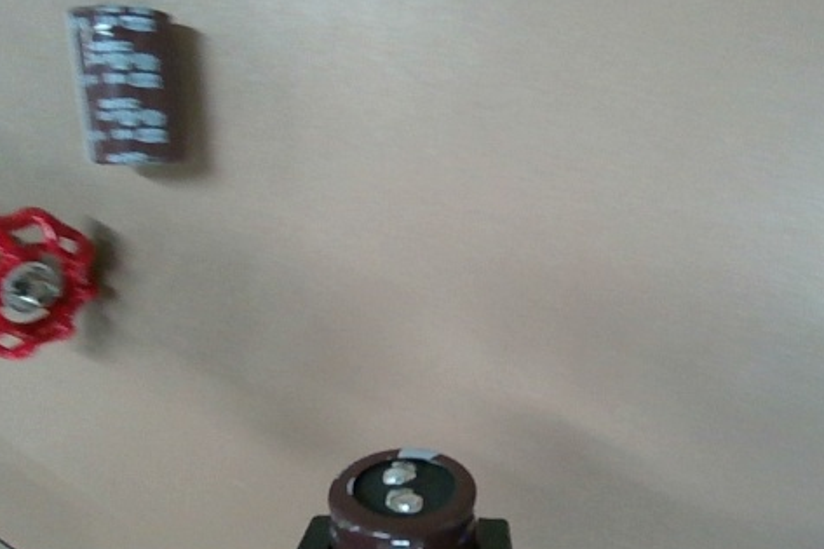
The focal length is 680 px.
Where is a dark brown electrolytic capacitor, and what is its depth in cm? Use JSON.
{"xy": [124, 60], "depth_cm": 20.2}
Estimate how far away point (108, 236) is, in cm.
24.6
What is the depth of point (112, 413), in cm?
26.6
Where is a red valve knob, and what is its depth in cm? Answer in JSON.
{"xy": [16, 283], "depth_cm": 21.8}
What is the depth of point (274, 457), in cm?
26.2
